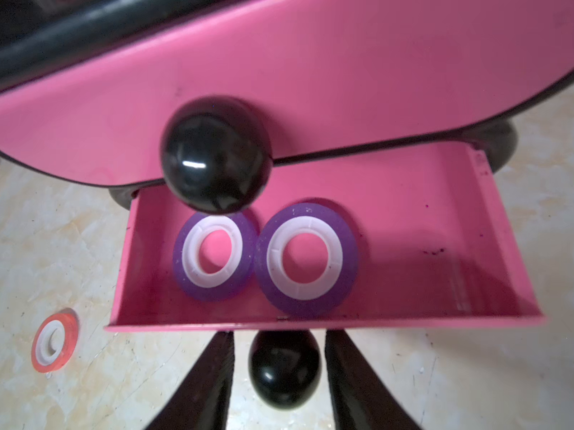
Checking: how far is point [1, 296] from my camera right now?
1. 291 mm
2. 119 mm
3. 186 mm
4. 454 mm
1
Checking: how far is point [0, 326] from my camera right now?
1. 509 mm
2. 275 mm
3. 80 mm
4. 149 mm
2
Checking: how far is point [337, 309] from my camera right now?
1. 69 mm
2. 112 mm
2
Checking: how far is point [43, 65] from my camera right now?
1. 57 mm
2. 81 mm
1
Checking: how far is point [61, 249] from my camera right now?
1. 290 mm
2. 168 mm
1
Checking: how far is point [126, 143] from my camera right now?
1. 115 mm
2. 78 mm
2
